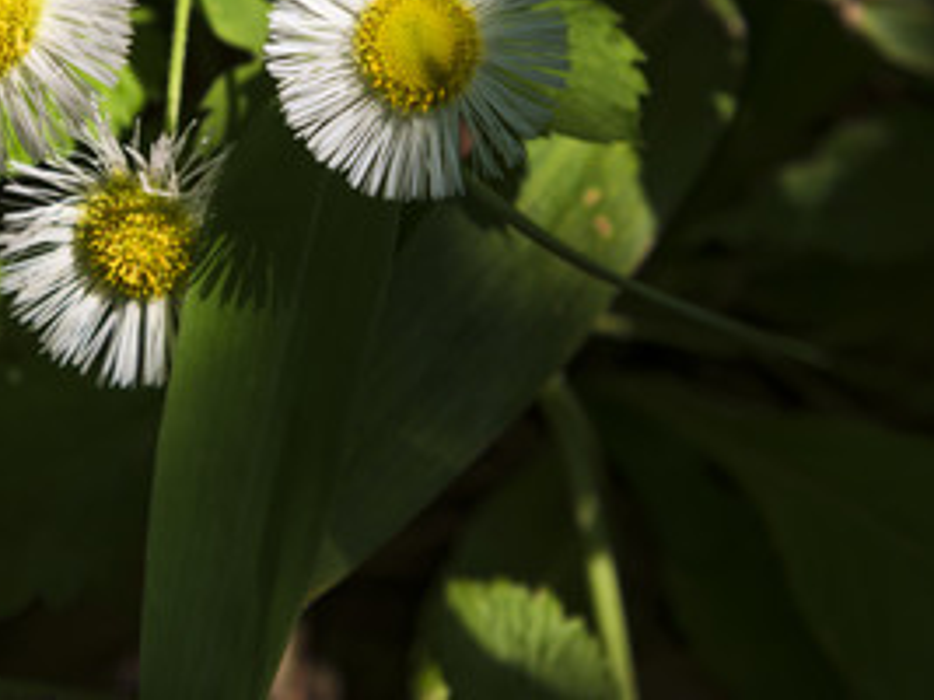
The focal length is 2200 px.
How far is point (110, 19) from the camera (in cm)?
13.7
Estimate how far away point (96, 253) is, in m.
0.138
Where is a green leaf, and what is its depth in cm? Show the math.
Pixel: (477, 337)
Edge pixels: (313, 582), (617, 145)
Size in the image = sqrt((617 - 313)^2 + (582 - 145)^2) = 532 px
Physical size ≈ 3.8 cm
Distance from the camera = focal length * physical size / size in the image = 2200 * 3.8 / 532 = 15.7 cm
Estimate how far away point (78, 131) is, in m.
0.141
